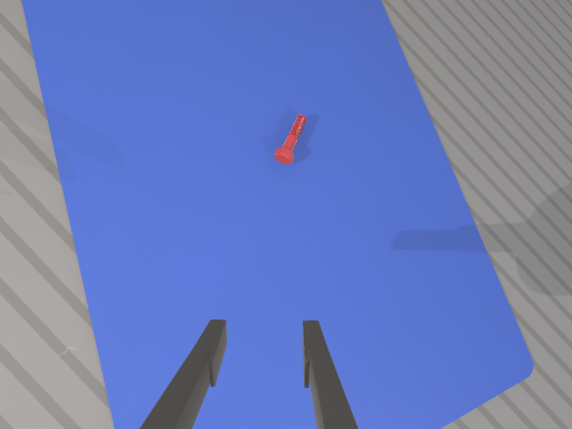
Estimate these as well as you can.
Say the depth of the surface at (17, 265). Tell me briefly.
About 0.202 metres.

If you stretched a string from the bolt at (291, 141) straight to the surface at (439, 401), how long would it be? Tell me briefly.
I get 0.213 metres.

Need depth of the surface at (83, 36) from the camera. Tell me briefly.
Around 0.246 metres.

